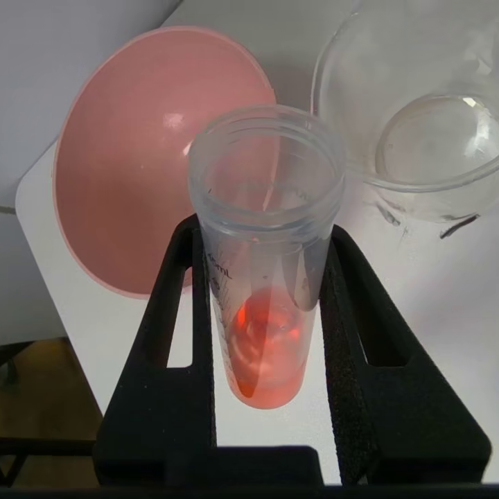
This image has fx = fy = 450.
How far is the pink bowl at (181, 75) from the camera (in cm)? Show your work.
Physical size ≈ 14.8 cm
Opposite edges: (73, 255), (219, 33)
Apparent size = √((219 − 73)² + (255 − 33)²) = 266 px
Depth = focal length × physical size / apparent size = 450 × 14.8 / 266 = 25.0 cm
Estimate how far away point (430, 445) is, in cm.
6.4
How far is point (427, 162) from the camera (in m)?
0.25
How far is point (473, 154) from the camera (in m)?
0.24
